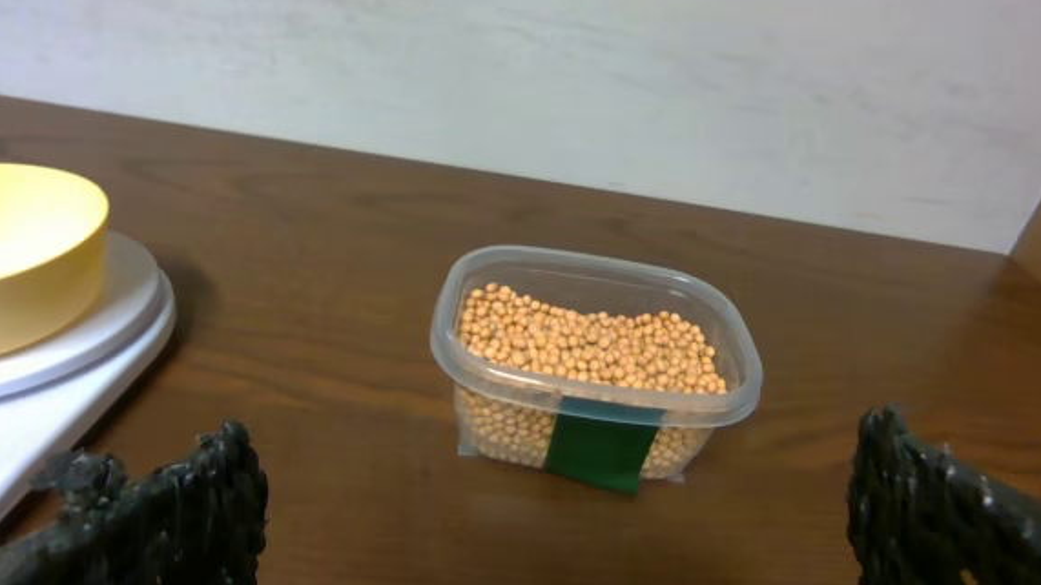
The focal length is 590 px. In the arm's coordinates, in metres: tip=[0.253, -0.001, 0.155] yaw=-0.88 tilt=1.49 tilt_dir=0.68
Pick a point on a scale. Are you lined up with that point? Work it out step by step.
Scale: pixel (42, 389)
Where the gripper would land if lowered straight down: below the image
Gap right in the image ≈ -0.211 m
Gap up in the image ≈ 0.138 m
Image right, in the arm's axes = (cos(yaw), sin(yaw)) = (cos(-0.88), sin(-0.88)) = (0.637, -0.771)
Image up, in the arm's axes = (-sin(yaw), cos(yaw)) = (0.771, 0.637)
Move = gap right * image right + gap up * image up = -0.211 * (0.637, -0.771) + 0.138 * (0.771, 0.637) = (-0.028, 0.251) m
Target = tip + move = (0.253, -0.001) + (-0.028, 0.251) = (0.225, 0.250) m
Distance to move = sqrt((-0.028)^2 + 0.251^2) = 0.253 m
Lined up (within 0.02 m)? 0.253 >= 0.02, so no
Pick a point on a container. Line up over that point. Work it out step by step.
Container: pixel (507, 398)
Where the gripper would land if lowered straight down: below the image
Gap right in the image ≈ -0.003 m
Gap up in the image ≈ 0.128 m
Image right, in the arm's axes = (cos(yaw), sin(yaw)) = (cos(-0.88), sin(-0.88)) = (0.637, -0.771)
Image up, in the arm's axes = (-sin(yaw), cos(yaw)) = (0.771, 0.637)
Move = gap right * image right + gap up * image up = -0.003 * (0.637, -0.771) + 0.128 * (0.771, 0.637) = (0.097, 0.084) m
Target = tip + move = (0.253, -0.001) + (0.097, 0.084) = (0.350, 0.083) m
Distance to move = sqrt(0.097^2 + 0.084^2) = 0.128 m
Lined up before moving (within 0.02 m)? 0.128 >= 0.02, so no
